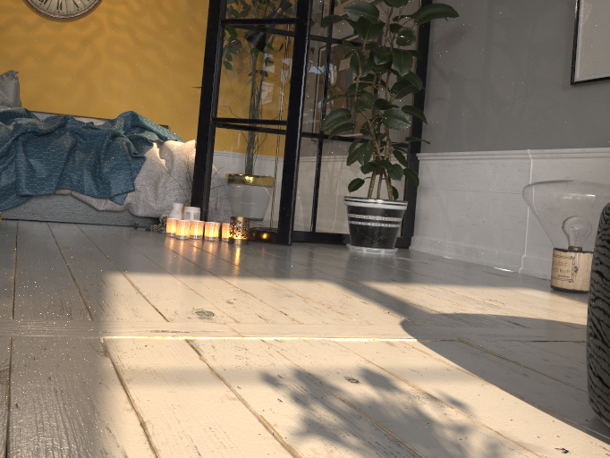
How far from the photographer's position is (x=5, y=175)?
4.49 meters

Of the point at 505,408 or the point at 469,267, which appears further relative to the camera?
the point at 469,267

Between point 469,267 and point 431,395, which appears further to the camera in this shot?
point 469,267

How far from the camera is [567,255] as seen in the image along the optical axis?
3035 millimetres

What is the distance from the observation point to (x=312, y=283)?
270cm

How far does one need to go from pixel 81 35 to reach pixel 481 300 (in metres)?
5.17

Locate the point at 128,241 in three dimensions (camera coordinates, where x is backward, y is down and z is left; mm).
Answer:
(-3764, 57, 826)

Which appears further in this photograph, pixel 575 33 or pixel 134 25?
pixel 134 25

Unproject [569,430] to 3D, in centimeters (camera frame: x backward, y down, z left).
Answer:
(-115, 29, -38)

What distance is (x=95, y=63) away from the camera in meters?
6.78

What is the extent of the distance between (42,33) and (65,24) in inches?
8.0

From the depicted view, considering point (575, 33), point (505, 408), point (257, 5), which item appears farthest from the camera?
point (257, 5)

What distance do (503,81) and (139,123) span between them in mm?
2419

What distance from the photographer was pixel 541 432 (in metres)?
1.13

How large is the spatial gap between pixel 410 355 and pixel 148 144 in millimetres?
3632

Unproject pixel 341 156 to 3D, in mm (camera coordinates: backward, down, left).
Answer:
(-4745, -439, -218)

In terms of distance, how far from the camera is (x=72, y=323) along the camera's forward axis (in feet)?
5.43

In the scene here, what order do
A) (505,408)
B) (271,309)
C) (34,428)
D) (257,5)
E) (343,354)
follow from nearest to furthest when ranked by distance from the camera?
(34,428), (505,408), (343,354), (271,309), (257,5)

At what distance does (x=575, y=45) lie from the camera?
11.4 ft

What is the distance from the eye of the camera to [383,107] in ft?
14.2

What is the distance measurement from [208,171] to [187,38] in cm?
298

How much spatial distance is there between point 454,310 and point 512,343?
481 mm

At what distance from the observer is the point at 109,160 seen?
4.70 meters
